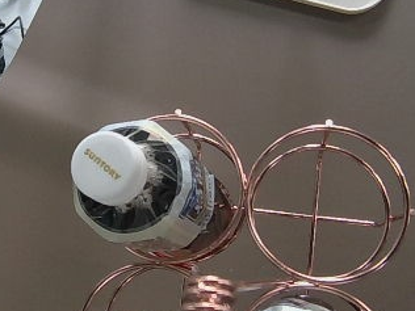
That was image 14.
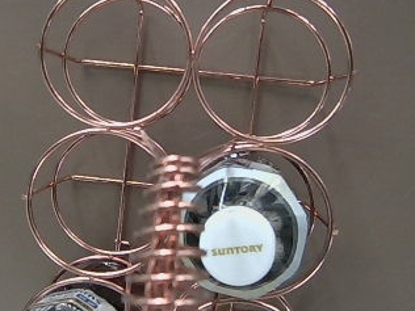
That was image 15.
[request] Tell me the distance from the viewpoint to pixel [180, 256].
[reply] 25.9 cm.
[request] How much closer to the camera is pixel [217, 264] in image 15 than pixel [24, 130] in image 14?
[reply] 39.6 cm.
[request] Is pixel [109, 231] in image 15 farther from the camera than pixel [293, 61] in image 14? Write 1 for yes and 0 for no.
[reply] 0
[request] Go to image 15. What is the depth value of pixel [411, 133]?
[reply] 45.7 cm.
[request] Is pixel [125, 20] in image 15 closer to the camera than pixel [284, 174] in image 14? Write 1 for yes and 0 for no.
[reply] 1
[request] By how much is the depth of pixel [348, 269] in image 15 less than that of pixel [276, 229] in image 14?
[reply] 13.2 cm.
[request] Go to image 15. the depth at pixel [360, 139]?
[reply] 45.7 cm.
